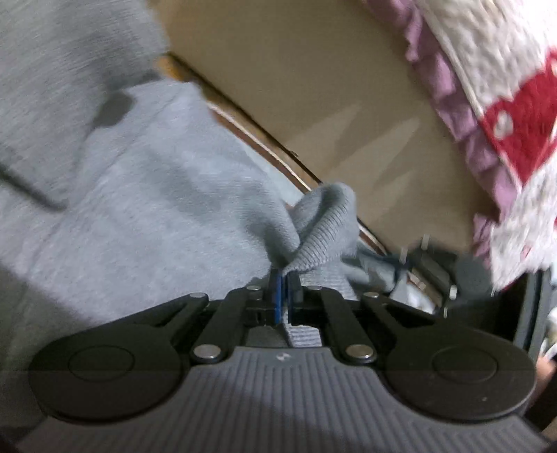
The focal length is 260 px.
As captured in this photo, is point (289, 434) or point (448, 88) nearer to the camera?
point (289, 434)

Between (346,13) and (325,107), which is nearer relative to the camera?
(346,13)

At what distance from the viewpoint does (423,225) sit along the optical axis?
392 millimetres

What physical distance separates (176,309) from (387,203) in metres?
0.348

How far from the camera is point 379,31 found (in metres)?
0.194

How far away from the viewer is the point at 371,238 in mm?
395

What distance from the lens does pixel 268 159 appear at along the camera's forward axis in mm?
294

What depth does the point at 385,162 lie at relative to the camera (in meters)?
0.314

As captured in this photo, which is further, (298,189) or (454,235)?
(454,235)

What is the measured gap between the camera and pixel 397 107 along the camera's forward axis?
25.7 centimetres

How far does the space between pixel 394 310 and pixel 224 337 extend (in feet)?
0.193

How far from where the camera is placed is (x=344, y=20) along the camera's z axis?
19.2 cm

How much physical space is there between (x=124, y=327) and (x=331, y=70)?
273 millimetres

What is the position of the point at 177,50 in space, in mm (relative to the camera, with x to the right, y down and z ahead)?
(-112, -183, 223)

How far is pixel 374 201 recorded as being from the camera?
364 millimetres

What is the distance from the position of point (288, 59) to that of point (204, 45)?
9.1 centimetres

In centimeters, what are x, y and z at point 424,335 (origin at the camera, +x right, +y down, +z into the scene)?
(4.2, 3.4, 6.1)

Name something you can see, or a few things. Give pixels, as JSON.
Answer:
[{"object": "grey sweater", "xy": [146, 209]}]
